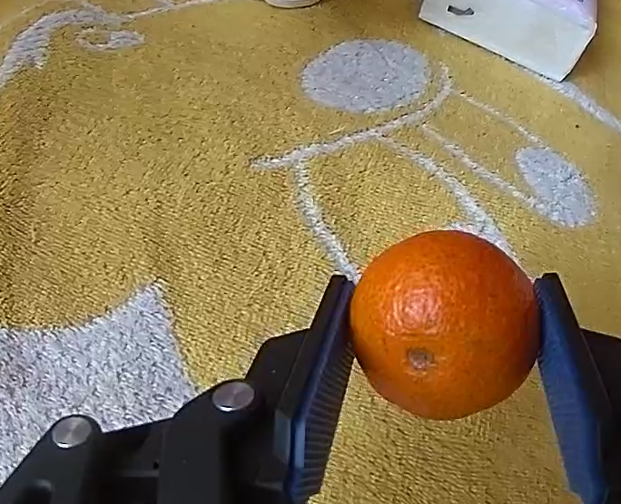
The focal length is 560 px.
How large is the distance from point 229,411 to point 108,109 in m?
0.165

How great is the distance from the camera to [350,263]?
0.195 m

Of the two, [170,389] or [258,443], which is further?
[170,389]

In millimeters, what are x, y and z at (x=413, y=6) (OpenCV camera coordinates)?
(56, -139, 292)

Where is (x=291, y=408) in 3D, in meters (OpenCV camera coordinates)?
(-0.004, 0.025, 0.086)

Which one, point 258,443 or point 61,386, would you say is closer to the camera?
point 258,443

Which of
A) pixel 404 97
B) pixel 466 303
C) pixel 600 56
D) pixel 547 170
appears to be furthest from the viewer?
pixel 600 56

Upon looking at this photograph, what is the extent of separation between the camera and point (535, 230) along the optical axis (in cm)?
20.8

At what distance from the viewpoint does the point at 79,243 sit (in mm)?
182

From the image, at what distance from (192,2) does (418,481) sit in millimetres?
245

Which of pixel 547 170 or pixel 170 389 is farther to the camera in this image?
pixel 547 170

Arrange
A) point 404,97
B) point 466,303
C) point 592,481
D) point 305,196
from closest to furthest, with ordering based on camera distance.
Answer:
point 592,481 → point 466,303 → point 305,196 → point 404,97

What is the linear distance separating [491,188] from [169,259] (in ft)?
0.415

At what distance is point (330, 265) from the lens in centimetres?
19.3

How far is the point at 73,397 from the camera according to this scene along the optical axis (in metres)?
0.155

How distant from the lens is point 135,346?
6.59 inches

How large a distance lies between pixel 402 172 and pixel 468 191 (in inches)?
1.06

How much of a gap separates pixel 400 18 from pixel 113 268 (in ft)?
0.667

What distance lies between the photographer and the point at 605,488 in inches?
2.56

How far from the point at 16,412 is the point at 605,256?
0.221 m

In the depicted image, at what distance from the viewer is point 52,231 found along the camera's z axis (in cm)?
18.3

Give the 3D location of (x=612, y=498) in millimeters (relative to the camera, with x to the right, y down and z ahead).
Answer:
(39, 36, 64)

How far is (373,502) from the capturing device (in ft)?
0.495
